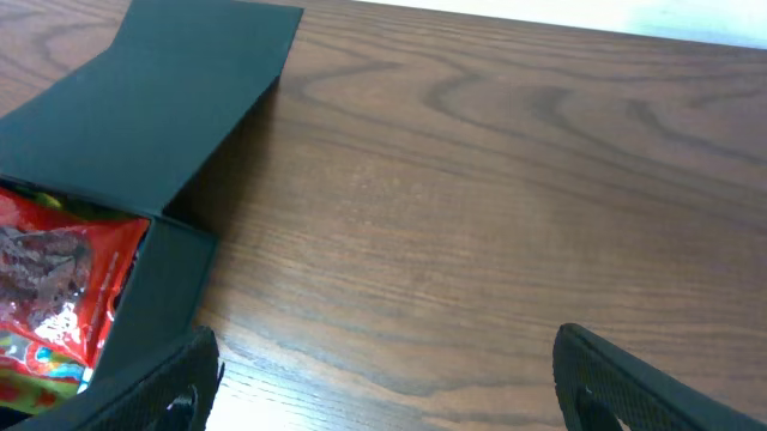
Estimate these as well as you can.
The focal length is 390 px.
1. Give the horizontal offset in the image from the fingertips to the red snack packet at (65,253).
226 millimetres to the left.
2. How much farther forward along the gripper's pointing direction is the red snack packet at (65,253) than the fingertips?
Around 165 millimetres.
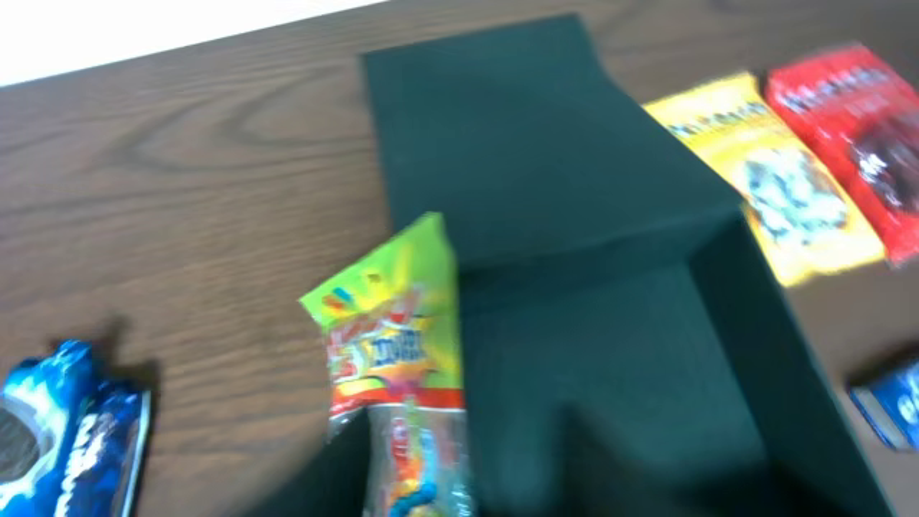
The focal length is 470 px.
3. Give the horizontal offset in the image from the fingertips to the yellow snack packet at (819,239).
243 millimetres to the right.
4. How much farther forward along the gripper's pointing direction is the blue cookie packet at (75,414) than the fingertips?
Around 134 millimetres.
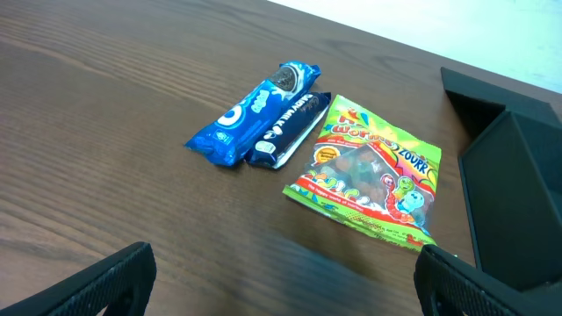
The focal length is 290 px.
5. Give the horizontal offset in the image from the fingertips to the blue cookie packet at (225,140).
50 millimetres to the left.
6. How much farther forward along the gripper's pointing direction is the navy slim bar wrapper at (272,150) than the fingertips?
Around 170 millimetres.
